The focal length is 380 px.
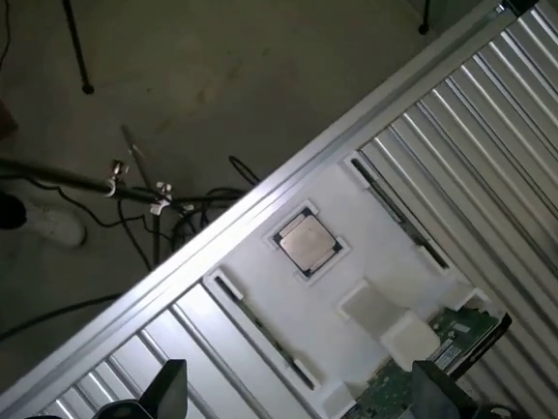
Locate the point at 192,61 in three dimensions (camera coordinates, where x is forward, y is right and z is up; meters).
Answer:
(1.256, -0.285, 0.490)

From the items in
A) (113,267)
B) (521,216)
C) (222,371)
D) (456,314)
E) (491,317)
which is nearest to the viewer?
(491,317)

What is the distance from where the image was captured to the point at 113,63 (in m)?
1.243

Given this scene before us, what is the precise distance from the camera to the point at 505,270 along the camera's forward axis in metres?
0.390

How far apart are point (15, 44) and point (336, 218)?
1376mm

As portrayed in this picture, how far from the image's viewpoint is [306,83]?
4.135ft

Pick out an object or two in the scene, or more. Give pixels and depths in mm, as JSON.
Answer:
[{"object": "white holder", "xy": [387, 269], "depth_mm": 373}]

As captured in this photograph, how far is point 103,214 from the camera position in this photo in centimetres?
120.6

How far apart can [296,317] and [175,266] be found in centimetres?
12.8

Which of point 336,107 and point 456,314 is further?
point 336,107

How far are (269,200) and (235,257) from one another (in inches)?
2.57

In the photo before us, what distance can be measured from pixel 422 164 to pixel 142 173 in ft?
3.253

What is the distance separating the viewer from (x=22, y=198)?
3.769 feet

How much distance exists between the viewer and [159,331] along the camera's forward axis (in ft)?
1.200

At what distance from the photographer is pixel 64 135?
3.987 feet

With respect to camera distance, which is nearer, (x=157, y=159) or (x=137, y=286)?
(x=137, y=286)

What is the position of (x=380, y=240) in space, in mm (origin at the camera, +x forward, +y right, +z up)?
(374, 99, -30)

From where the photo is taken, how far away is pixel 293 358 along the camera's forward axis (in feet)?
1.160
